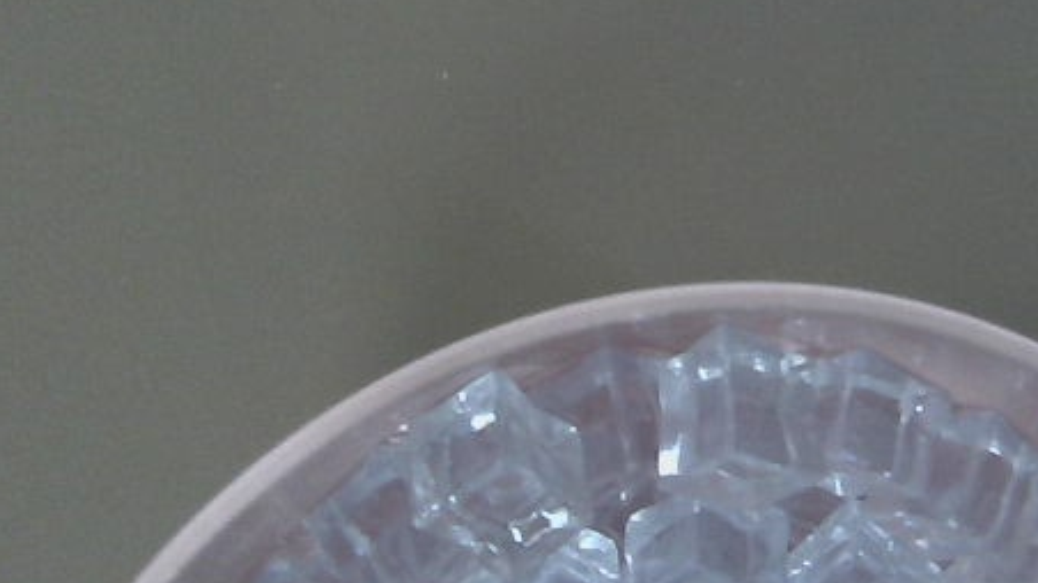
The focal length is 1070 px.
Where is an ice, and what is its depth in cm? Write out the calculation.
Position in the image: (701, 556)
Edge pixels: (625, 547), (782, 560)
Apparent span = √((782 - 625)² + (560 - 547)²) = 158 px
Actual span ≈ 2.7 cm
Distance from the camera = focal length × actual span / apparent span = 1070 × 2.7 / 158 = 18.3 cm
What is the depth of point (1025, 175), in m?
0.25
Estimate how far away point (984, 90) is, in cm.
24.4
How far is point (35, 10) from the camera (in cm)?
21.9
